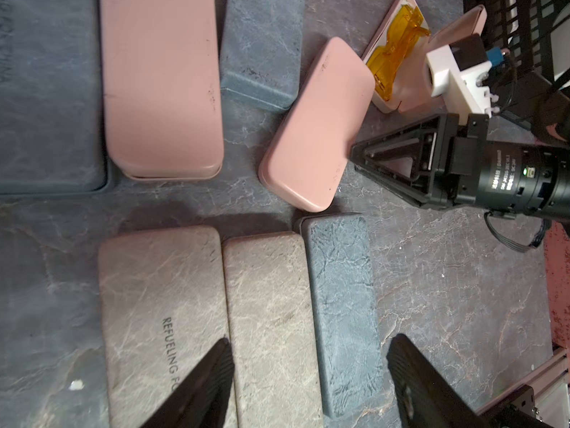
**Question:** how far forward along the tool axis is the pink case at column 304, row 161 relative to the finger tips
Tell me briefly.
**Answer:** About 0.144 meters along the axis.

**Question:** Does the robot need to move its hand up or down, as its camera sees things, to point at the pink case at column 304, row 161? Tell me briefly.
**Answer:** Up, as the camera sees it.

